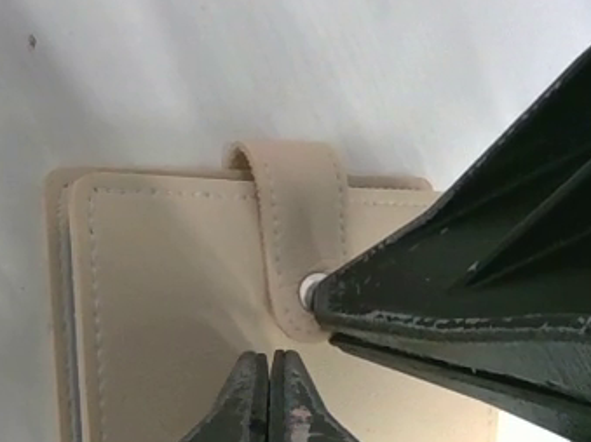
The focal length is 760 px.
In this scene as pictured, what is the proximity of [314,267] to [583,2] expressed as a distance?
154mm

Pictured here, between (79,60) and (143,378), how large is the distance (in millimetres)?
64

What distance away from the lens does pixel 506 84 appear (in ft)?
0.748

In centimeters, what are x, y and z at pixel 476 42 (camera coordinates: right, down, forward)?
(5.2, -5.1, 22.2)

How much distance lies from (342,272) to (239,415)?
0.179ft

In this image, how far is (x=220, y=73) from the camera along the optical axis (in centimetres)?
17.0

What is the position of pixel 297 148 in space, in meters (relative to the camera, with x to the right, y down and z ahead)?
(0.000, -0.015, 0.166)

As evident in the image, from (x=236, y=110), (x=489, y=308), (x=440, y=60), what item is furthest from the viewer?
(x=440, y=60)

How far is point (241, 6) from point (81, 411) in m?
0.097

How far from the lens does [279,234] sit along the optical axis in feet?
0.514

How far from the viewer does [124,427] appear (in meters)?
0.137

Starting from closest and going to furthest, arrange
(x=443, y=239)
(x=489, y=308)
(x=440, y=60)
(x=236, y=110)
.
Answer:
(x=489, y=308), (x=443, y=239), (x=236, y=110), (x=440, y=60)

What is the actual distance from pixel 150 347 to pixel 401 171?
88 millimetres

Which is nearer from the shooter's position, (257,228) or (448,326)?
(448,326)

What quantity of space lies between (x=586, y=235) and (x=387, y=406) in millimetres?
72

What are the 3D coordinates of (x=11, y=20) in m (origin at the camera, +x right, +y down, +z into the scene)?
(-0.054, -0.038, 0.145)

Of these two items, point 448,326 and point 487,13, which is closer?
point 448,326

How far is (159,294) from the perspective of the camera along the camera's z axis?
0.474 ft

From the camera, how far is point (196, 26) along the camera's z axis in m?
0.168

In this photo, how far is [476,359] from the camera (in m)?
0.114

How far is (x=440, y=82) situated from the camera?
21.2 centimetres

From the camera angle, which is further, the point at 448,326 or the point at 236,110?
the point at 236,110

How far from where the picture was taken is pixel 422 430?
175 millimetres
